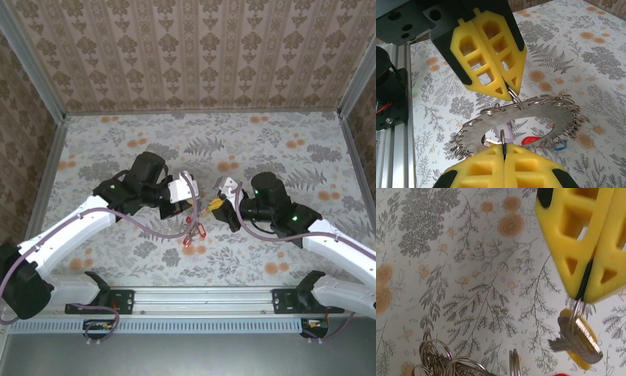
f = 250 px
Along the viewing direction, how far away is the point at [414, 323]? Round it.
~13 inches

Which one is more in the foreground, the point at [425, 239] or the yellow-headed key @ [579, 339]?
the yellow-headed key @ [579, 339]

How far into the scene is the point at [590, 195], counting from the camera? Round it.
~4 inches

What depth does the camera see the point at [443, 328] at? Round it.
~13 inches

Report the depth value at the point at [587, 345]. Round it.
~4 inches

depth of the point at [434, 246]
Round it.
~15 inches

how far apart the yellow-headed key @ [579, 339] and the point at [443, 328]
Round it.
~10 inches

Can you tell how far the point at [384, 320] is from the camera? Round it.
~14 inches

